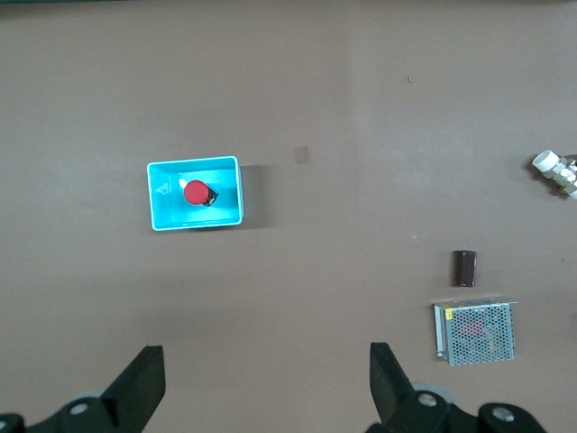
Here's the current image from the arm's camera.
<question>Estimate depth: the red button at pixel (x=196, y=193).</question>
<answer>54.5 cm</answer>
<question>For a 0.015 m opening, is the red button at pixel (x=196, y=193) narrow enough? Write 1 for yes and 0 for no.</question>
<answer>0</answer>
